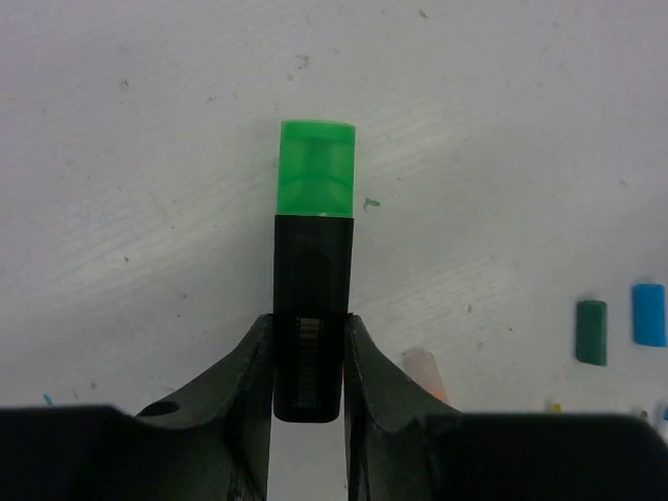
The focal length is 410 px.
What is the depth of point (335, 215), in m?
0.133
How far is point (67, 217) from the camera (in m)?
0.164
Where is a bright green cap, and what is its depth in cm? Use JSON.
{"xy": [316, 171], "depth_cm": 13.2}
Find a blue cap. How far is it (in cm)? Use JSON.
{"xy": [648, 296], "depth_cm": 20.0}
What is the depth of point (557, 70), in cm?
19.2
